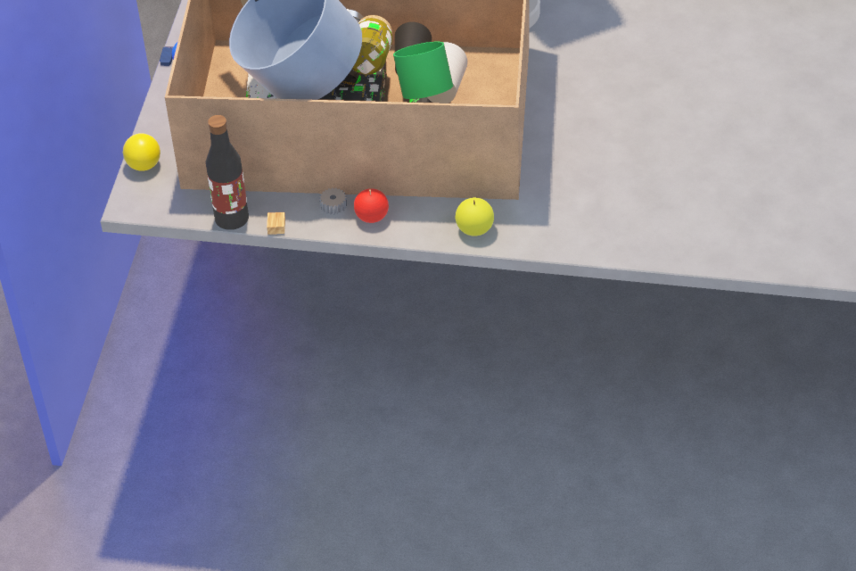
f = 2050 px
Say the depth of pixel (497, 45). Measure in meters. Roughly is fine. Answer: 3.9 m
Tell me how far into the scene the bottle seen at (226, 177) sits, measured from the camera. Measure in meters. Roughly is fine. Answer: 3.5 m
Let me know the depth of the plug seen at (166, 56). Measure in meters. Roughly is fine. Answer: 3.9 m
